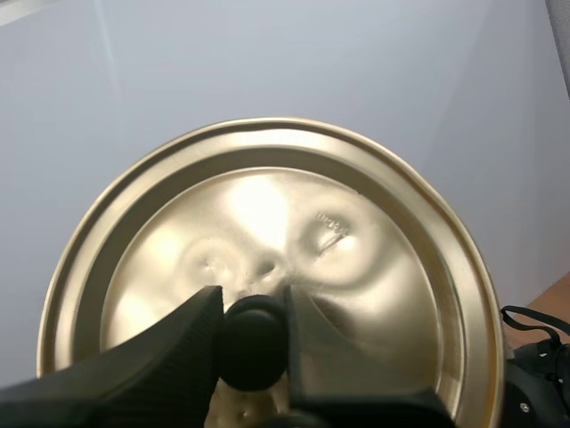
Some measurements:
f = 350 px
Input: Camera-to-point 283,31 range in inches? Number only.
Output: 17.2
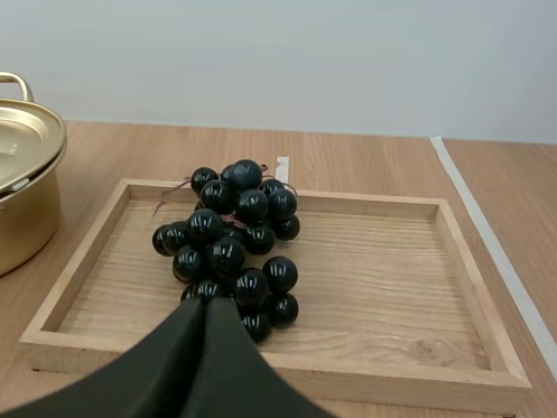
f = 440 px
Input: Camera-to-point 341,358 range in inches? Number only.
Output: 9.6
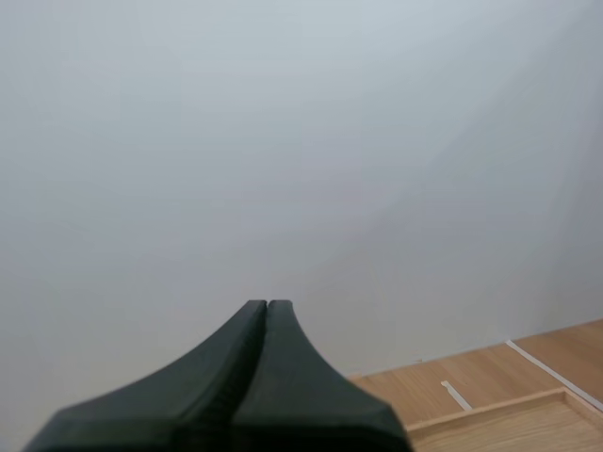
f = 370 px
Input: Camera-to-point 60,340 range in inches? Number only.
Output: 19.7
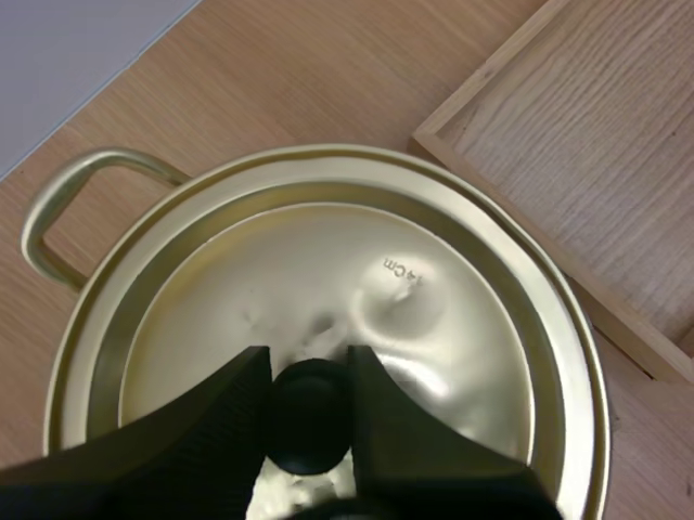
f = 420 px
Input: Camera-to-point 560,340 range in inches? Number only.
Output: 5.0
